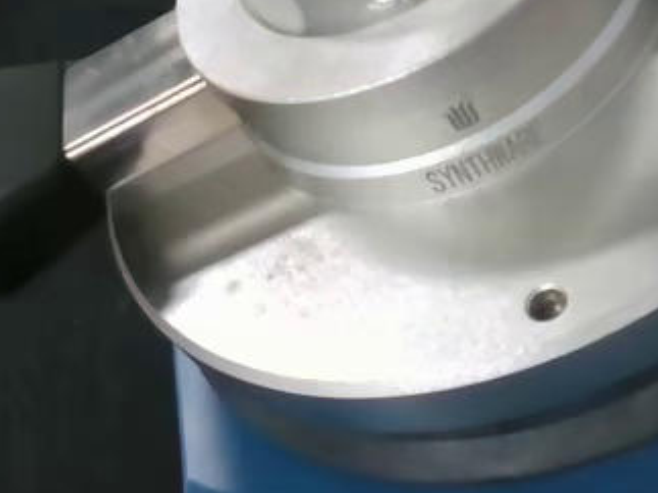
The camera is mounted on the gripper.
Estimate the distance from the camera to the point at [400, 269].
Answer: 0.190 m.
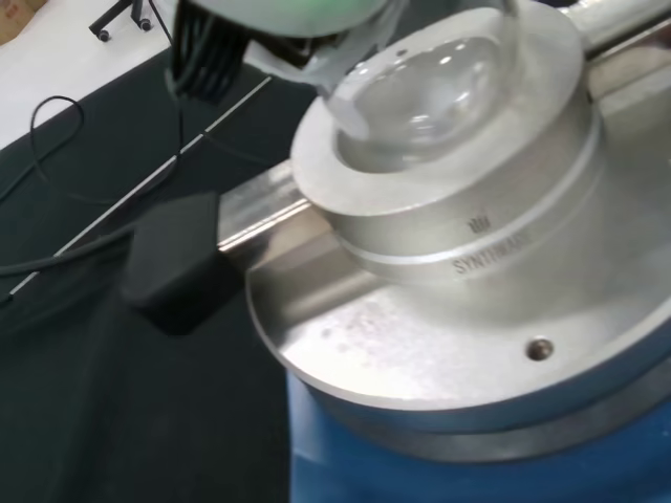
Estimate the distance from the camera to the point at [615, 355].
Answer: 0.126 m.
